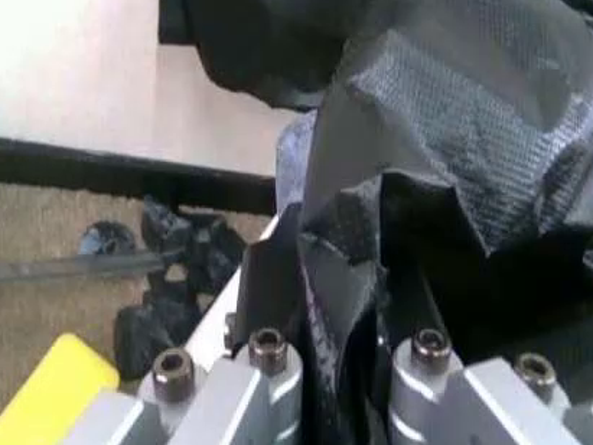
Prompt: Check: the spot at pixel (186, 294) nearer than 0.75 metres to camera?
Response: yes

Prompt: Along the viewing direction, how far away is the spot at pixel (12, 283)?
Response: 46.9 centimetres

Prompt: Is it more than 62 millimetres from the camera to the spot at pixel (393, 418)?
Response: yes

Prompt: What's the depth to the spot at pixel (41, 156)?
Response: 49.8 centimetres

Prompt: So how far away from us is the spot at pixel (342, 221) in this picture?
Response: 10.4 centimetres

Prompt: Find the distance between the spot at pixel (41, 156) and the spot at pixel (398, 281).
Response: 49.7 centimetres

